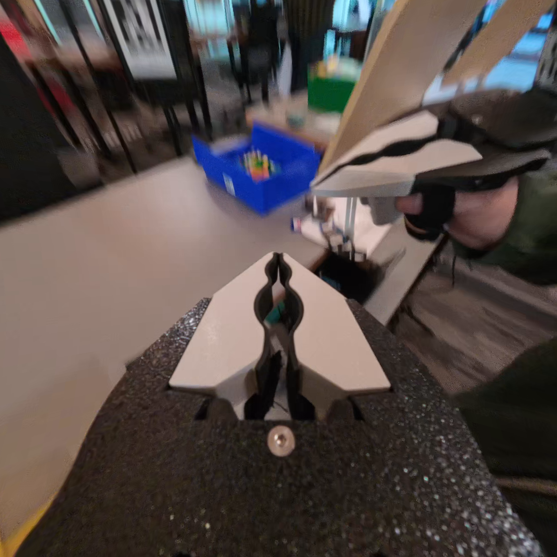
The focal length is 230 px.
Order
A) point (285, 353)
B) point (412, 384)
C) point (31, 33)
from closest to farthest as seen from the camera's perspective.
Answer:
point (412, 384)
point (285, 353)
point (31, 33)

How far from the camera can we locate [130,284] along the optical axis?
0.444 metres

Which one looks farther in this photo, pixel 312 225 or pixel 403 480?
pixel 312 225

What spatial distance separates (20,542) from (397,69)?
0.666 m

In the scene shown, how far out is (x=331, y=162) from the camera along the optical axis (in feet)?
1.120

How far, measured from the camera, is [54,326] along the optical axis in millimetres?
385

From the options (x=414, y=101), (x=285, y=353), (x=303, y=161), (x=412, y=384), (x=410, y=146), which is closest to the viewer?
(x=412, y=384)

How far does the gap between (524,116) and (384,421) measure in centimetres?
21.1

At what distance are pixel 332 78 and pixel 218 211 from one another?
635 mm

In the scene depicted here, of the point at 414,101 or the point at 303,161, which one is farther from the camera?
the point at 303,161

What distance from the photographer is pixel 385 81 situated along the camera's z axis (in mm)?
286

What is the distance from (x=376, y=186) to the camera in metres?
0.157

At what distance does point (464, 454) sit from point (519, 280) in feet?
6.300

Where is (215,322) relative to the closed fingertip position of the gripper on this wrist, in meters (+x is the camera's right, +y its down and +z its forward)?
(-0.023, 0.031, -0.068)

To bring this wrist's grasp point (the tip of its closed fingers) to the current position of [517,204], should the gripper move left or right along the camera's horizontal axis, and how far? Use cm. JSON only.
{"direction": "right", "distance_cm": 18.1}

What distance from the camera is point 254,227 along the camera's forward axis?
56.0 centimetres

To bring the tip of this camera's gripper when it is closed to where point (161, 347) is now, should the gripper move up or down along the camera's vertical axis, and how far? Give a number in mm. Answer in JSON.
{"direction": "down", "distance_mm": 37}

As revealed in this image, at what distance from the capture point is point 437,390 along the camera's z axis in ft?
0.208

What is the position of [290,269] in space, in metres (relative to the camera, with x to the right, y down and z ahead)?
(0.006, -0.005, 0.116)

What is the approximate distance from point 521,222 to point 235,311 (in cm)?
22.8

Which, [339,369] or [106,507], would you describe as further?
[339,369]

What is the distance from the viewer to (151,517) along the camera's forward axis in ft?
0.131

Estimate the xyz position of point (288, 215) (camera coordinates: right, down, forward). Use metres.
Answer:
(0.025, -0.160, 0.592)

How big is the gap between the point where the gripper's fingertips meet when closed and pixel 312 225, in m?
0.429

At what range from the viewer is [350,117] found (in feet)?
0.938

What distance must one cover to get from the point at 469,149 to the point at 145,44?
4.410 feet

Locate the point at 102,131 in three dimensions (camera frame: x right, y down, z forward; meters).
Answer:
(-2.028, -1.697, 2.693)
